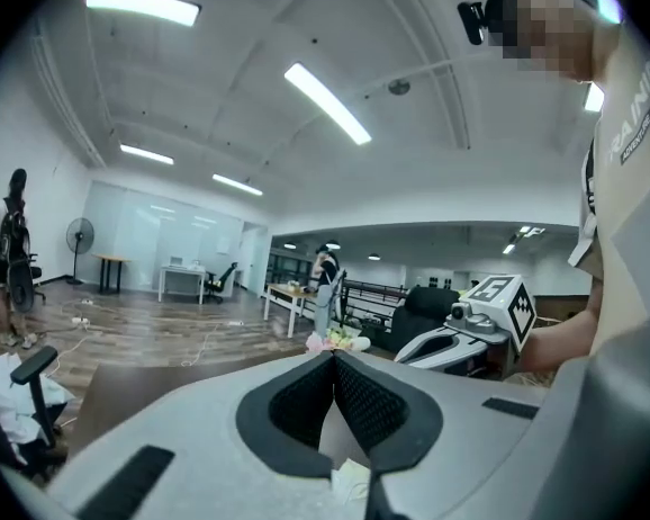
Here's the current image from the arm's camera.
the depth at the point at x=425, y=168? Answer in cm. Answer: Approx. 249 cm.
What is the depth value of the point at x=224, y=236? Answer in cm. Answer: Approx. 457 cm.
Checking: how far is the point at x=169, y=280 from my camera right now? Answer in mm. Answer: Approx. 3468 mm.
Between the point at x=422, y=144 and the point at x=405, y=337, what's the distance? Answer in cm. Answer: Approx. 318 cm.
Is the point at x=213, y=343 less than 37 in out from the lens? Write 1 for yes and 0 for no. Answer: 0
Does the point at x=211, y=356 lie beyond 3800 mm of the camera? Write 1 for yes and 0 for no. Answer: 0
